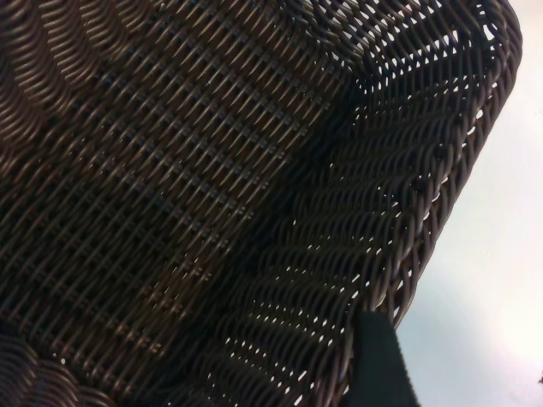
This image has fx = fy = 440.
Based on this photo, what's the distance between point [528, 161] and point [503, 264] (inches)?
3.1 inches
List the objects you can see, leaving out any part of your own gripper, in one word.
Basket
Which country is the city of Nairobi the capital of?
Kenya
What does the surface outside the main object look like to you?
It is a smooth, pale, whitish surface with a bright glare on it.
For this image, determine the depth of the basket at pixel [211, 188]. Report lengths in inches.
10.3 inches
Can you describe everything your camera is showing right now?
I'm looking down into an empty, dark brown woven basket that fills most of the view. Light shows through small gaps in its sides, and a pale surface is visible to the right. A blurry dark shape sticks up at the bottom edge, probably part of the gripper.
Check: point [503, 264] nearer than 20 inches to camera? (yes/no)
Yes
